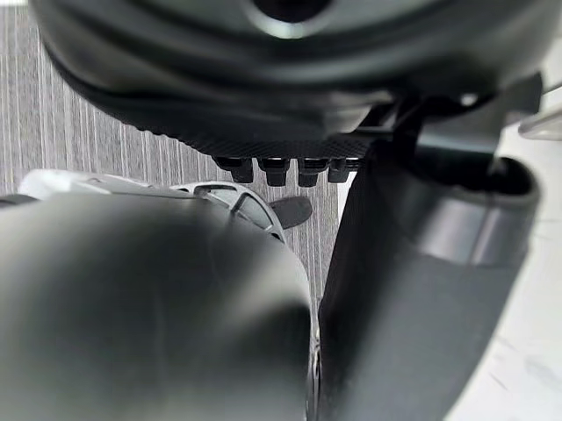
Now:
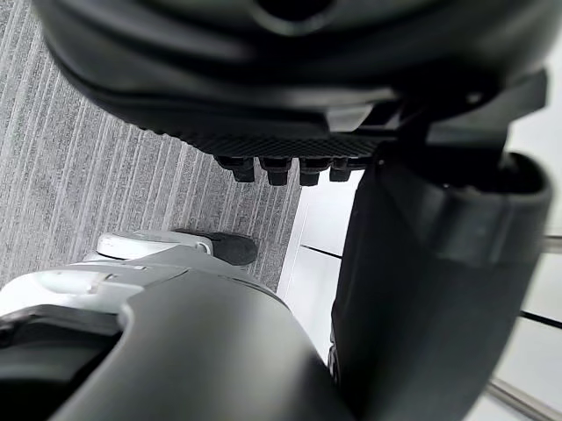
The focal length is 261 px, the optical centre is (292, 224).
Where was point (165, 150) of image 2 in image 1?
hidden
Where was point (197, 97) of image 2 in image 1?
on the gripper
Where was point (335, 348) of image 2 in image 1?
on the gripper
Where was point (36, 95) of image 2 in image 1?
[82, 112]
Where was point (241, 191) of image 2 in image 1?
hidden
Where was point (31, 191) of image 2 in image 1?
hidden
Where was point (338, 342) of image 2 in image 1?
on the gripper
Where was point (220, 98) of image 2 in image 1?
on the gripper
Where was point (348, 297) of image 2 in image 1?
on the gripper
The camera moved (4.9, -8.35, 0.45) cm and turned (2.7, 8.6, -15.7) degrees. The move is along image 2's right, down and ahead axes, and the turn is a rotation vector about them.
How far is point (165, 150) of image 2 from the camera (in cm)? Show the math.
Match in image 1: hidden, so can't triangulate
Estimated depth ≈ 55.4 cm
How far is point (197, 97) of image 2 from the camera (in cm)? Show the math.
Match in image 1: it moves with the camera, so can't triangulate
Estimated depth ≈ 5.2 cm
